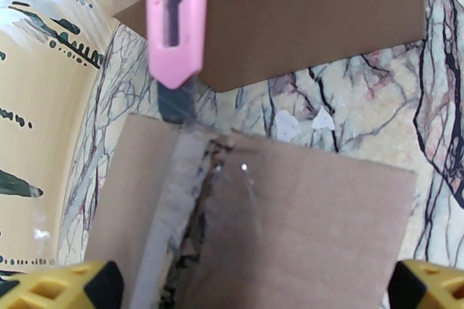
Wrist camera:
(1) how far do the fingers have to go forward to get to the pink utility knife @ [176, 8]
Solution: Approximately 6.5cm.
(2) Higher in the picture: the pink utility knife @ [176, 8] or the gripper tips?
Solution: The pink utility knife @ [176, 8].
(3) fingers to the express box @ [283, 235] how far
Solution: Approximately 2.0cm.
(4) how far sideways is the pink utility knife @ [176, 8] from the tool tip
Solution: 2.4cm to the left.
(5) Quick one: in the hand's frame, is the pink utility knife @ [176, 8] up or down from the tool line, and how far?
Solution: 7.3cm up.
